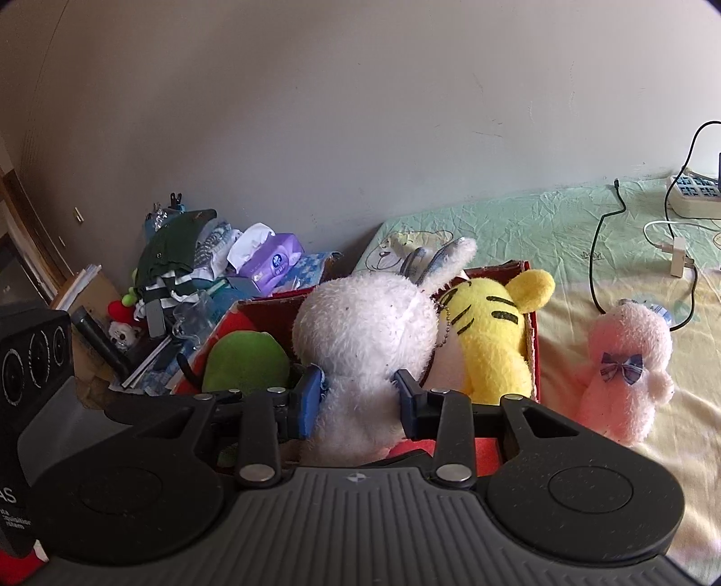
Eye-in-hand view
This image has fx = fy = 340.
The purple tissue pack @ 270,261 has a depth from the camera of 67 centimeters.
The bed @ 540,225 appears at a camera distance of 47 centimeters.
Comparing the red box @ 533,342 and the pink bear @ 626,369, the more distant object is the pink bear.
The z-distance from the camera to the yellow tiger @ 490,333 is 16 centimeters.
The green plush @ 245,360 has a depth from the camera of 27 centimeters.
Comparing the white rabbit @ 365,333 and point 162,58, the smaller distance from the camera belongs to the white rabbit @ 365,333.
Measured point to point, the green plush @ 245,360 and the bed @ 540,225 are 46 centimeters apart.
